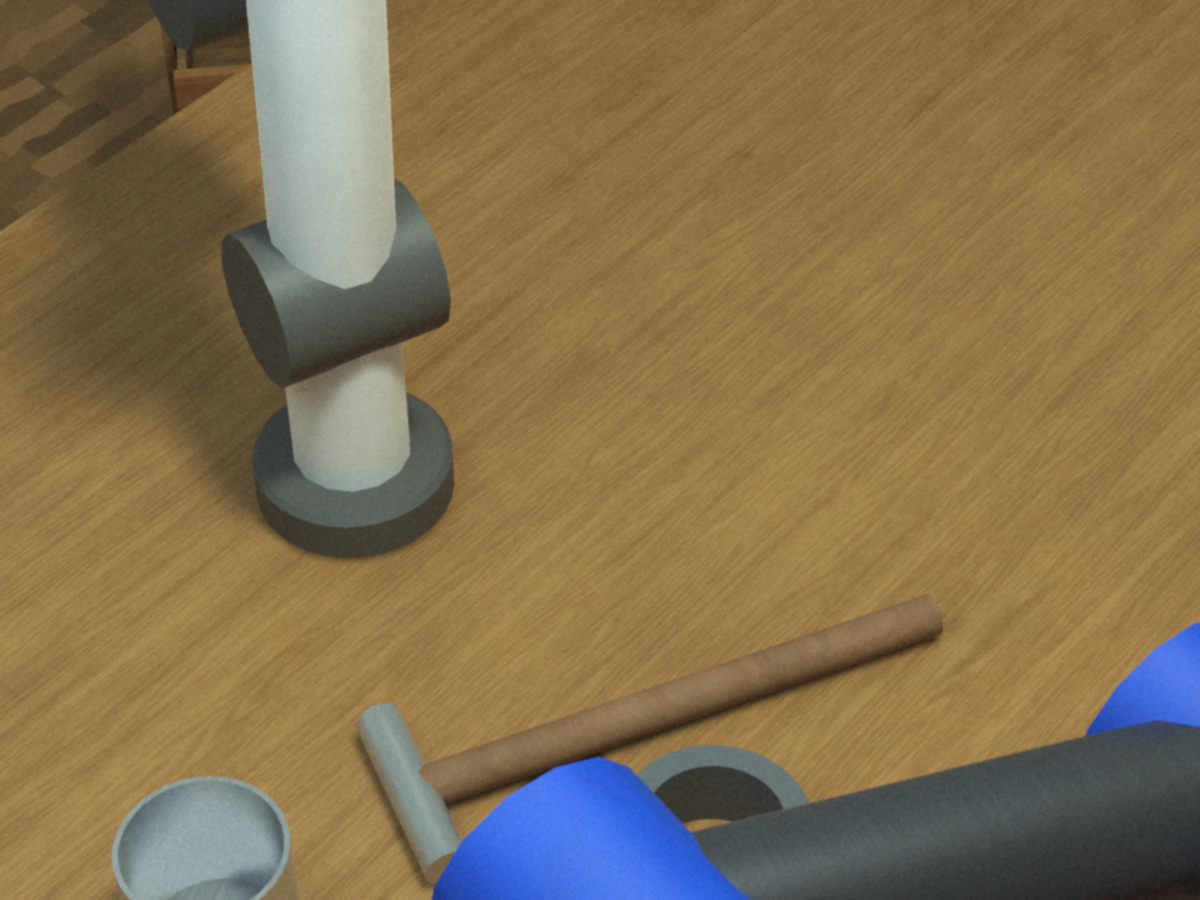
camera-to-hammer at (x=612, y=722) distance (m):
1.5
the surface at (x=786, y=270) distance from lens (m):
1.8
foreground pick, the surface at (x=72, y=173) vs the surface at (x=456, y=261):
surface at (x=456, y=261)
